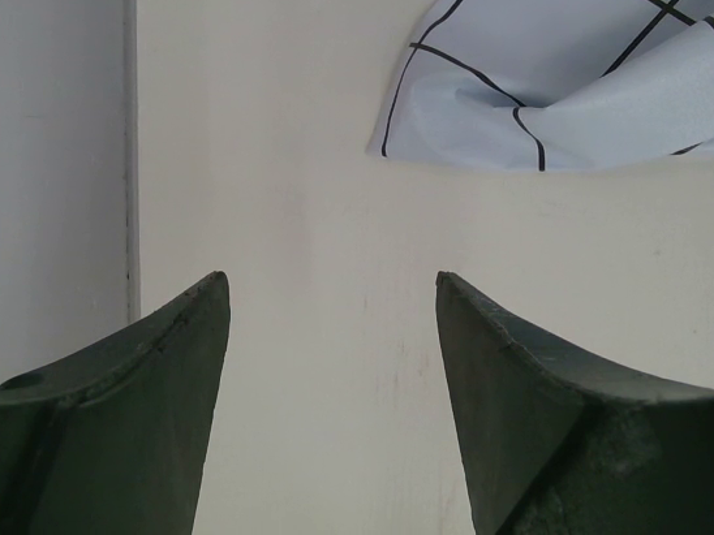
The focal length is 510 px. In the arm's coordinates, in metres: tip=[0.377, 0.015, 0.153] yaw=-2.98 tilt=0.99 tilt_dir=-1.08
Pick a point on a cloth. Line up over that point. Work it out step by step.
Cloth: at (588, 46)
Spot straight below the gripper: (447, 267)
Gap right in the image ≈ 0.071 m
Gap up in the image ≈ 0.107 m
Image right, in the arm's axes = (cos(yaw), sin(yaw)) = (cos(-2.98), sin(-2.98)) = (-0.987, -0.161)
Image up, in the arm's axes = (-sin(yaw), cos(yaw)) = (0.161, -0.987)
Move = gap right × image right + gap up × image up = 0.071 × (-0.987, -0.161) + 0.107 × (0.161, -0.987) = (-0.053, -0.117) m
Goal = tip + move = (0.377, 0.015) + (-0.053, -0.117) = (0.324, -0.102) m
Length of the move = √((-0.053)² + (-0.117)²) = 0.128 m
Already lined up (within 0.02 m)? 0.128 ≥ 0.02, so no
